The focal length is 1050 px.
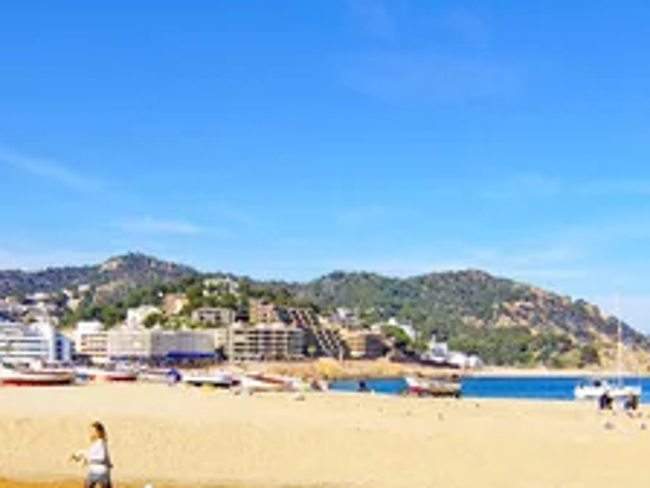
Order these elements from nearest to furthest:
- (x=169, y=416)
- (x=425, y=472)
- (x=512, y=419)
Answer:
(x=425, y=472)
(x=169, y=416)
(x=512, y=419)

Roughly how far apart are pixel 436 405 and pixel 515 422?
58.1 feet

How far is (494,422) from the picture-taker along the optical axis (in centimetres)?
3721

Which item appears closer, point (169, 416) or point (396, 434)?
point (396, 434)

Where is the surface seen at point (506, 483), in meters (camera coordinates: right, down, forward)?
(3.45, 4.60, 20.33)

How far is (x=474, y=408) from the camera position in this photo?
5314 cm

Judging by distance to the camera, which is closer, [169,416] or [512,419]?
[169,416]

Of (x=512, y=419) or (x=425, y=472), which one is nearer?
(x=425, y=472)

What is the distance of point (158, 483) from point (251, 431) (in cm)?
715

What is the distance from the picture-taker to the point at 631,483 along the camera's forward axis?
20620 millimetres

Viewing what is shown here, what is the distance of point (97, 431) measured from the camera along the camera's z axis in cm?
1394

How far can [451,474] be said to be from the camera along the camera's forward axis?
21.3 meters

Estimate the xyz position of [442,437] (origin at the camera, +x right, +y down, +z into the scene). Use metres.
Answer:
(2.93, 4.86, 26.60)

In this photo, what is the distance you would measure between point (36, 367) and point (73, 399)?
30.1 m

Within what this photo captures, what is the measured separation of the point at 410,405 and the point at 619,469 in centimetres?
3140

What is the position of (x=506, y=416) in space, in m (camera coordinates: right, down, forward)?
(7.41, 7.13, 43.73)

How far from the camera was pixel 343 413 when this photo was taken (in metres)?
40.2

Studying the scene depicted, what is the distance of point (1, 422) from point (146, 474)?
7.87m

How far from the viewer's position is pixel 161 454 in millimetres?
23195

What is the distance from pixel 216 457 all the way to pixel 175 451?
1.14m

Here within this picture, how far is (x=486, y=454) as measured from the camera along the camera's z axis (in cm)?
2432

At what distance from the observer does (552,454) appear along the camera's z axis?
81.0 ft

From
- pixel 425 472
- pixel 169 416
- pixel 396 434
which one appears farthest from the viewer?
pixel 169 416
